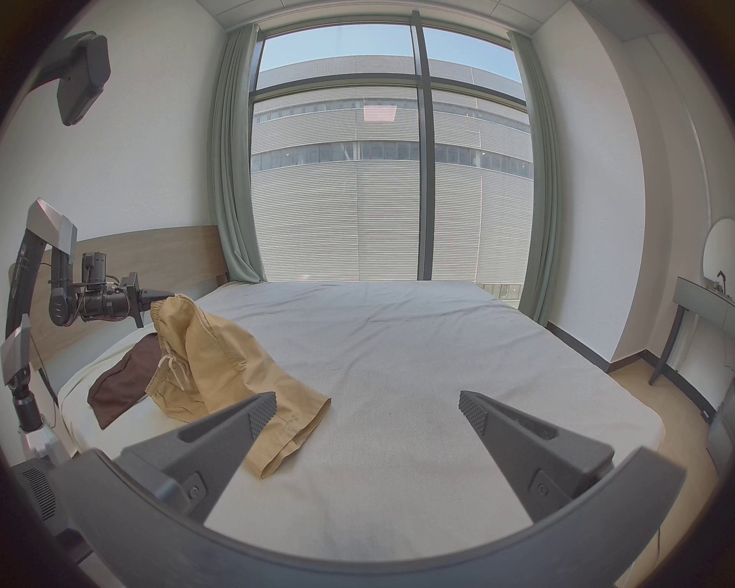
Prompt: Estimate, in the real 3D scene, the distance from the spot at (426, 271) to the spot at (510, 339).
(a) 0.90m
(b) 0.42m
Response: a

Prompt: Tell me the distance from the viewpoint to the spot at (451, 269).
(a) 1.47m
(b) 12.32m
(c) 6.07m
(d) 2.99m
Response: a

Prompt: From where this photo was taken, how far away is the spot at (302, 253)?
(a) 3.20m
(b) 1.52m
(c) 14.23m
(d) 6.75m
Response: b

Prompt: How far is the spot at (365, 465) from where the picture was taken?
(a) 0.27m
(b) 0.38m
Response: a

